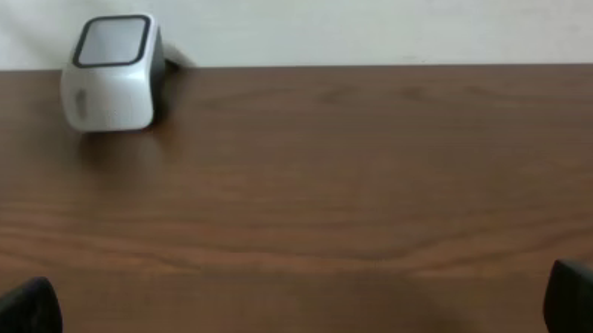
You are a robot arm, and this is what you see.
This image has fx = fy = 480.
Of pixel <404, 199> and pixel <42, 57>, the one nearer the lens is pixel <404, 199>.
The depth of pixel <269, 247> is 13.6 inches.
From the lens, pixel <277, 199> is about 15.3 inches away.
Looking through the camera, pixel <177, 176> is about 16.5 inches away.
Going straight from pixel <269, 247> to pixel <360, 0> covers 13.3 inches.
The range from the camera to pixel <360, 0> is 21.7 inches.
Taking depth into account, pixel <42, 57> and pixel <404, 199> are 20.2 inches apart.
